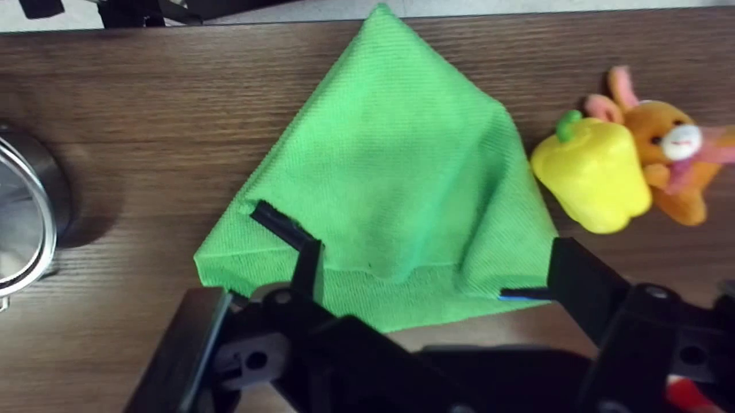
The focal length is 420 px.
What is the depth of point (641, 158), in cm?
22.9
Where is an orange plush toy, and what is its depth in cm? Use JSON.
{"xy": [666, 143], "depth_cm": 21.9}
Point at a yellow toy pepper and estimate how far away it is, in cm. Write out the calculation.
Pixel: (595, 174)
Edge pixels: (558, 123), (634, 216)
Apparent size = sqrt((634 - 558)^2 + (216 - 123)^2) = 120 px
Real size ≈ 6.6 cm
Depth = focal length * real size / apparent size = 420 * 6.6 / 120 = 23.1 cm
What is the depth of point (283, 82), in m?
0.239
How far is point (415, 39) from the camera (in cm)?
22.1
